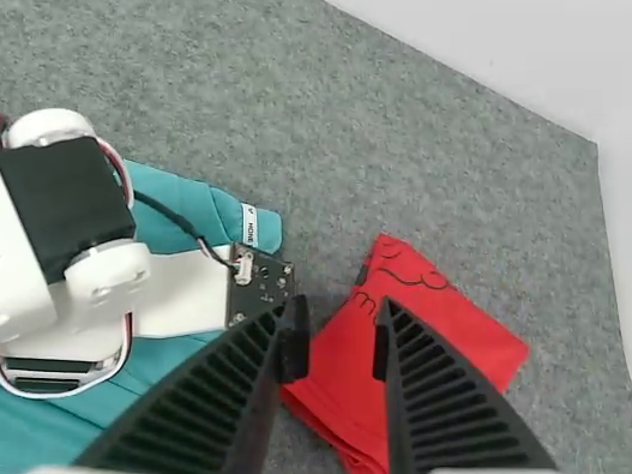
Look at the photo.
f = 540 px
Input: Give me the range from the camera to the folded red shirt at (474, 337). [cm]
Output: 41.7
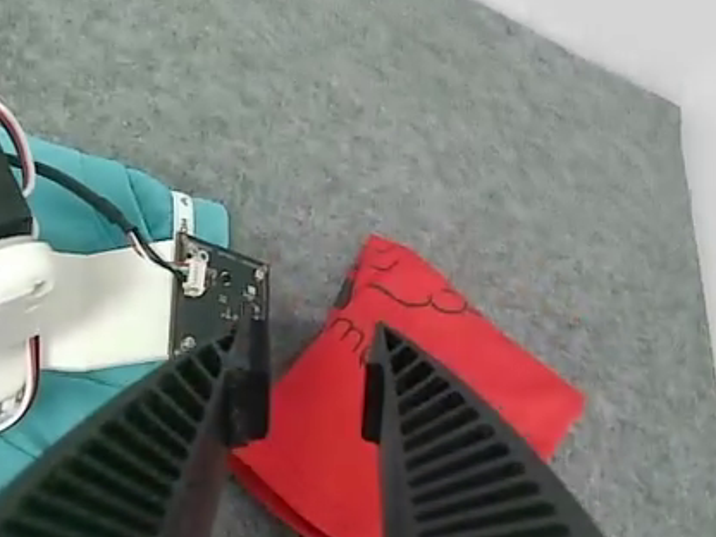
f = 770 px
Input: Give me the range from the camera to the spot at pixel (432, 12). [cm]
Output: 56.0
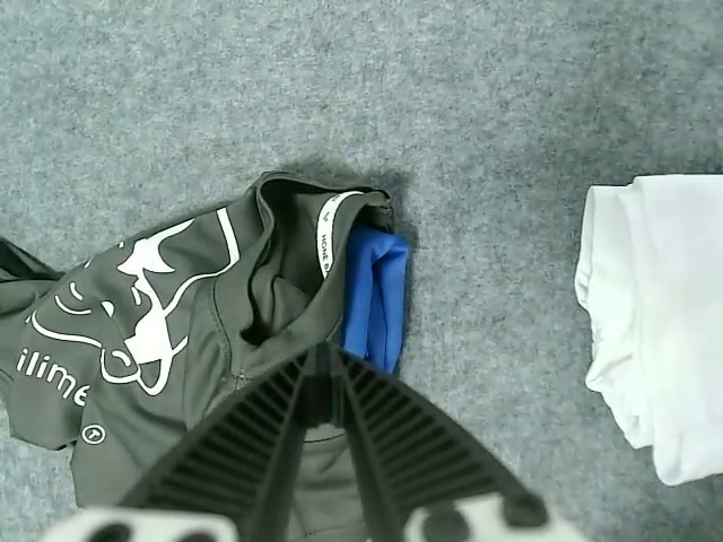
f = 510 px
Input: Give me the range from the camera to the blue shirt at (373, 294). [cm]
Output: 26.3
